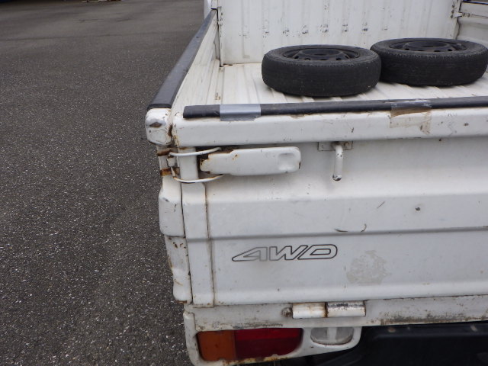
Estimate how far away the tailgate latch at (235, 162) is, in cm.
50.3
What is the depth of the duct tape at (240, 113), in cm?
48.3
